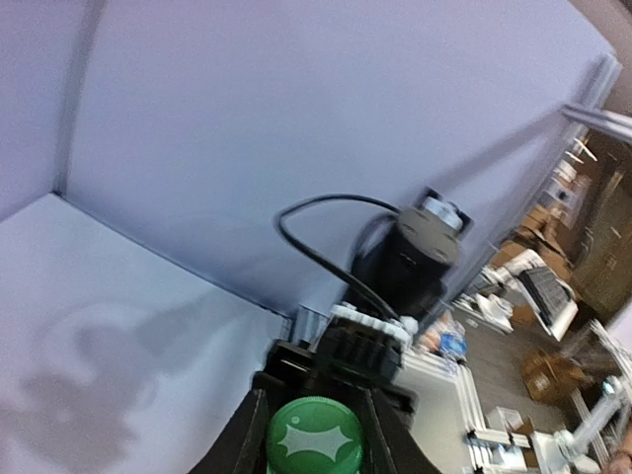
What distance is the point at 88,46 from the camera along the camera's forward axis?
1.858 feet

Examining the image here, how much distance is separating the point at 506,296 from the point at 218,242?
2.370 feet

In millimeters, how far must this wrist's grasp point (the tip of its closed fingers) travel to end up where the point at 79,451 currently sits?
483

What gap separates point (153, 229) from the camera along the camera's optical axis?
30.29 inches

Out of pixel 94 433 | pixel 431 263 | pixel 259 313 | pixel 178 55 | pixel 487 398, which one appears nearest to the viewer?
pixel 431 263

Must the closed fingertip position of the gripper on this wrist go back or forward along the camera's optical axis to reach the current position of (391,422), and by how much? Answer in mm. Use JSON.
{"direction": "back", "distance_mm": 21}

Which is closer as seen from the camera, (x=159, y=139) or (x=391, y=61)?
(x=391, y=61)

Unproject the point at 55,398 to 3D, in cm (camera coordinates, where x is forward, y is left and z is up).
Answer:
(36.4, 39.5, -25.4)

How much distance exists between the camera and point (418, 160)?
2.087 ft

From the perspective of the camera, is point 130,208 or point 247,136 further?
point 130,208

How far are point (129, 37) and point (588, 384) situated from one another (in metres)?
3.93

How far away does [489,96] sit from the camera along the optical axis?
1.833 ft

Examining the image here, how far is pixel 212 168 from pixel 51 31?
477 millimetres

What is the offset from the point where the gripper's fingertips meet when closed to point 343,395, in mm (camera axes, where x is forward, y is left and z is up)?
(84, -16, -41)

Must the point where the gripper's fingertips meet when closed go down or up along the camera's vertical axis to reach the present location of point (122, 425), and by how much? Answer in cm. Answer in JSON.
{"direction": "down", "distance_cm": 24.2}

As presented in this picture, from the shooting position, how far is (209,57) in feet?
1.90

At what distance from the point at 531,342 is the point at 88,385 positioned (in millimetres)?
4193

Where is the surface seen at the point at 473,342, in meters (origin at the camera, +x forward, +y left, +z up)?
(2.686, -1.437, -0.991)

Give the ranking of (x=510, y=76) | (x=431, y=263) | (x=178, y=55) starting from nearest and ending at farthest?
(x=431, y=263) → (x=510, y=76) → (x=178, y=55)

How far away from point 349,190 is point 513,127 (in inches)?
14.56

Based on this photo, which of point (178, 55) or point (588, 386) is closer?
point (178, 55)

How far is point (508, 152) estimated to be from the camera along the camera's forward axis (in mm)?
603

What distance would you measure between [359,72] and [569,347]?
3.53m

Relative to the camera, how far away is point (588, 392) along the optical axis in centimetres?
219.4

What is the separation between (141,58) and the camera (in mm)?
584

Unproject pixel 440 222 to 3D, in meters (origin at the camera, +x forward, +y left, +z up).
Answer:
(0.241, -0.096, 0.007)

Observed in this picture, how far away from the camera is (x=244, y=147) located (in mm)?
658
